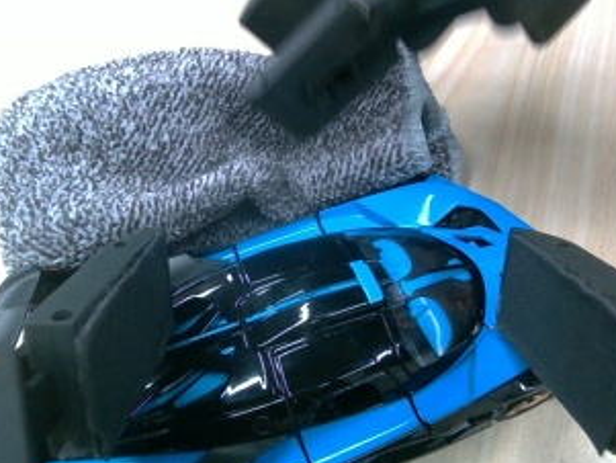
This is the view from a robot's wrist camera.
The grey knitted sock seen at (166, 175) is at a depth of 124 millimeters.
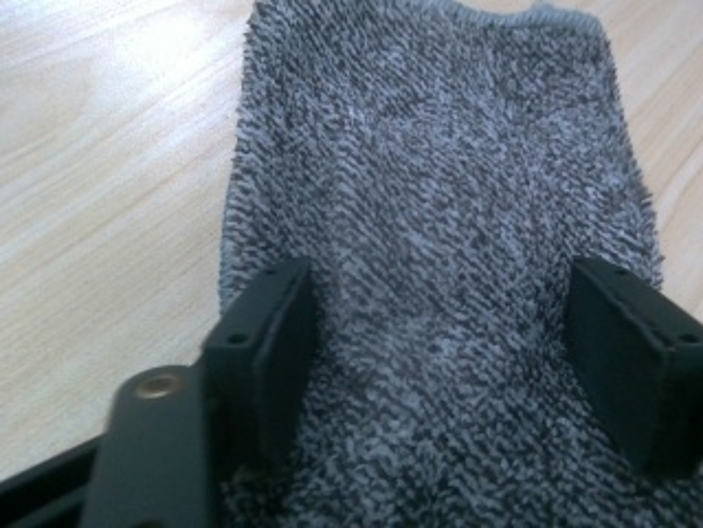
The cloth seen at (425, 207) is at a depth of 92 millimeters.
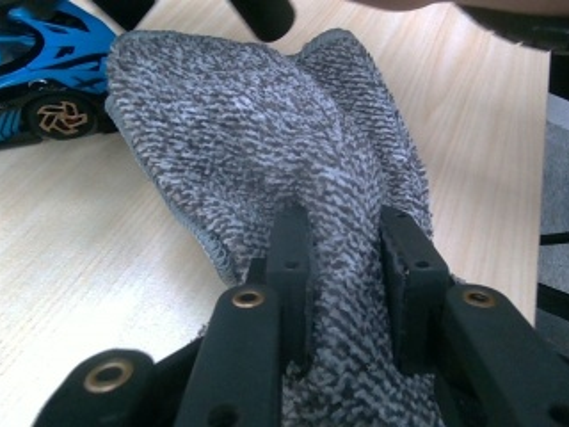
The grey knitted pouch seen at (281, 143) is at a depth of 105 millimeters.
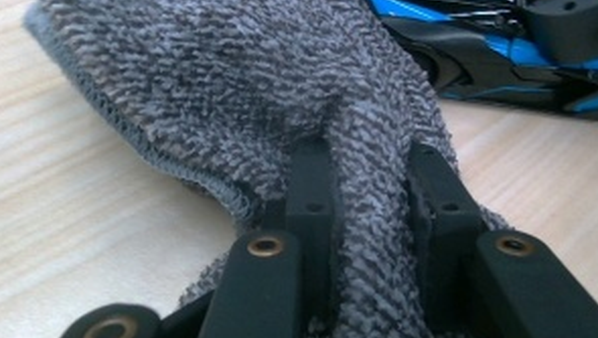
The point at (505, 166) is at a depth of 144 millimeters.
